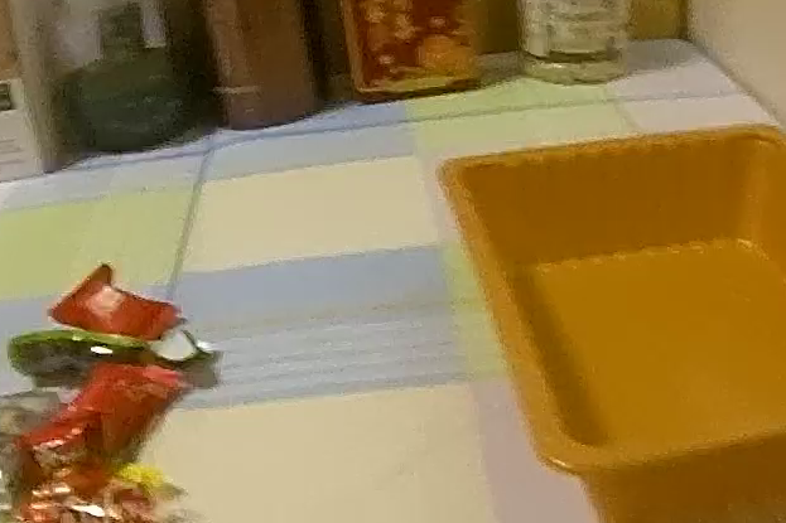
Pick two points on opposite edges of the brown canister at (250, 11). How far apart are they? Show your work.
Physical size ~ 8.6 cm
Edge pixels: (204, 21), (305, 1)
Size in the image = sqrt((305 - 204)**2 + (21 - 1)**2) = 103 px
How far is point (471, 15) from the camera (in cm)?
76.5
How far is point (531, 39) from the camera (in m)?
0.794
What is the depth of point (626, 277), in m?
0.528
